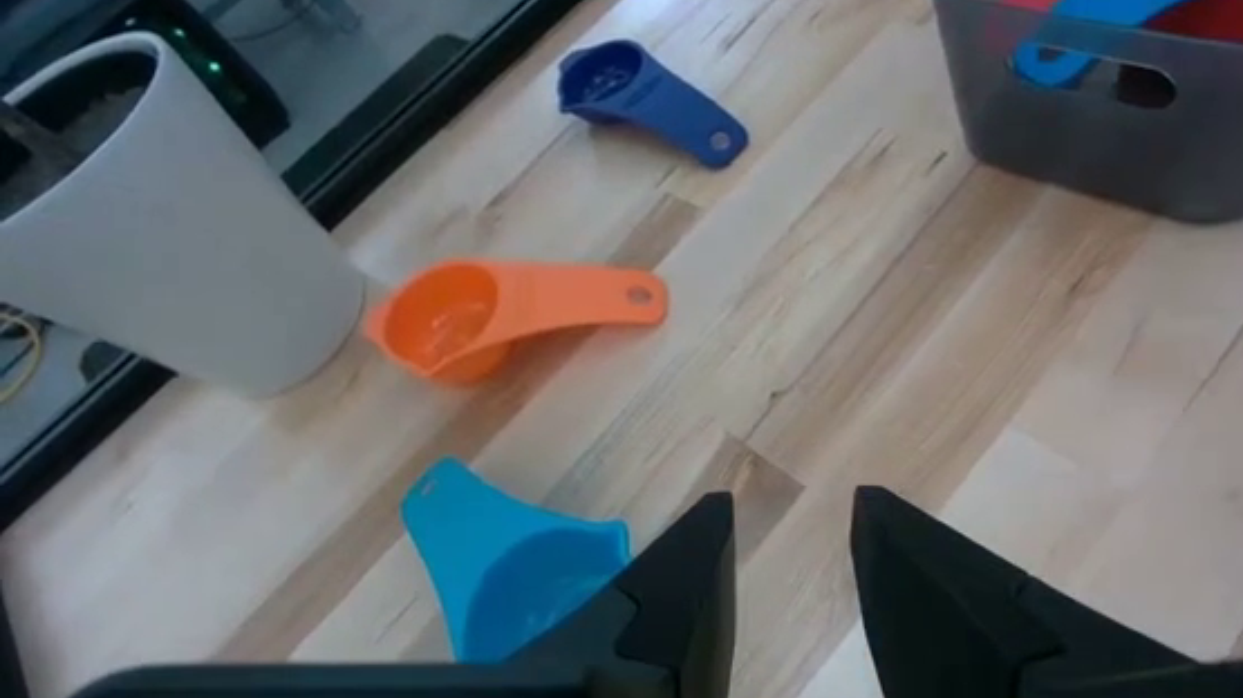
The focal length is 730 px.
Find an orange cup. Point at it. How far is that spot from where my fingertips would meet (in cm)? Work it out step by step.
Where the fingertips would meet: at (790, 521), depth ≈ 11.0 cm
Orange cup: at (451, 321), depth ≈ 35.1 cm
Forward = object depth - fingertip depth = 35.1 - 11.0 = 24.1 cm
Right of the fingertips ≈ -14.2 cm
Down from the fingertips ≈ -5.5 cm
Straight-line distance = √(forward² + right² + down²) = √(24.1² + (-14.2)² + (-5.5)²) = 28.5 cm
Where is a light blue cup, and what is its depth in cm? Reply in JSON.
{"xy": [520, 562], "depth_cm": 25.5}
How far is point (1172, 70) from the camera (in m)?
0.216
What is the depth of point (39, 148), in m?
0.304
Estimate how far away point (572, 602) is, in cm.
26.6
